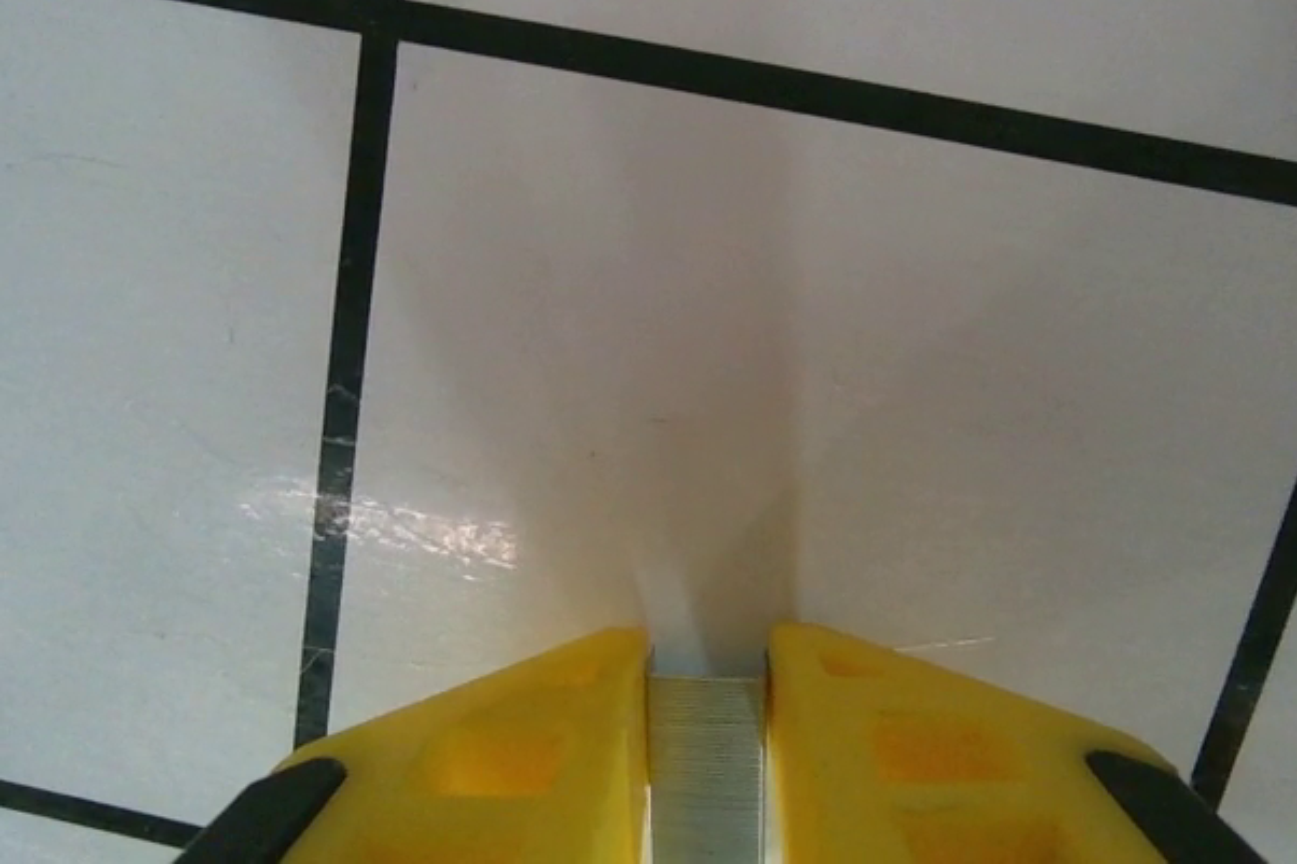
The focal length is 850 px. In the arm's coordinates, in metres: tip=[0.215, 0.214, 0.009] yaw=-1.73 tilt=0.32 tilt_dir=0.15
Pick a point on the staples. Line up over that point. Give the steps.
Staples: pixel (707, 768)
Going straight down, the gripper lands at: (707, 670)
Error right in the picture ~ 0.001 m
Error up in the picture ~ -0.010 m
Picture right, in the arm's axes = (cos(yaw), sin(yaw)) = (cos(-1.73), sin(-1.73)) = (-0.159, -0.987)
Picture up, in the arm's axes = (-sin(yaw), cos(yaw)) = (0.987, -0.159)
Move = error right * picture right + error up * picture up = 0.001 * (-0.159, -0.987) + (-0.010) * (0.987, -0.159) = (-0.010, 0.001) m
New position = tip + move = (0.215, 0.214) + (-0.010, 0.001) = (0.205, 0.215) m
Distance to move = sqrt((-0.010)**2 + 0.001**2) = 0.010 m
Lined up already (within 0.02 m)? 0.010 < 0.02, so yes
